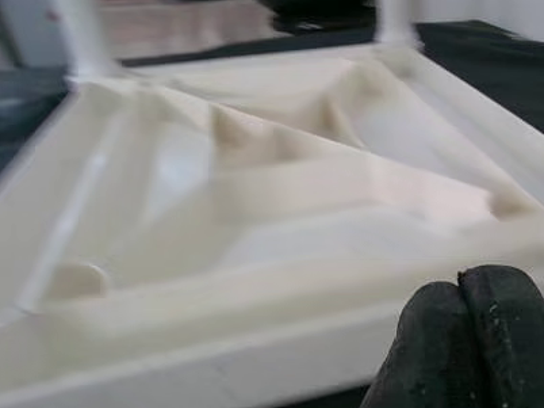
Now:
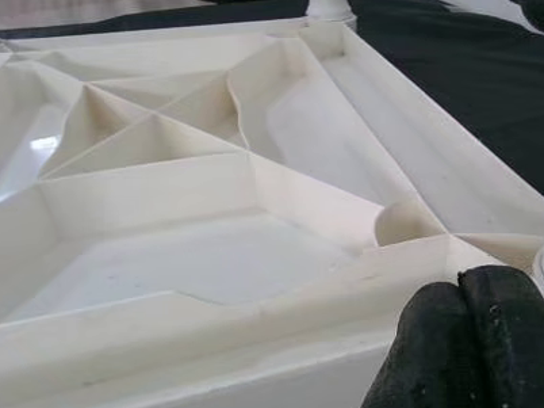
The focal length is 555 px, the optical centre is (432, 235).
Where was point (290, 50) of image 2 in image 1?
[368, 72]
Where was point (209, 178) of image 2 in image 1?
[329, 178]
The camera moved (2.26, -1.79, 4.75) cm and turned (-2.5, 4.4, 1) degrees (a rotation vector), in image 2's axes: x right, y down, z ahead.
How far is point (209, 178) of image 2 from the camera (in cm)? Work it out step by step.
In image 1: (329, 178)
Lens distortion: small
Corrected for the turn = (329, 178) rotated by (2.5, -4.4, -1) degrees = (282, 154)
Parallax in x = 282 − 209 = 73 px
Pixels from centre = 282 − 432 = -150 px
Depth = (focal length × move right − pixels from centre × move ahead) ÷ parallax = (555 × 2.26 − (-150) × 4.75) ÷ 73 = (1254.3 − (-712.5)) ÷ 73 = 1966.8 ÷ 73 = 26.9 cm
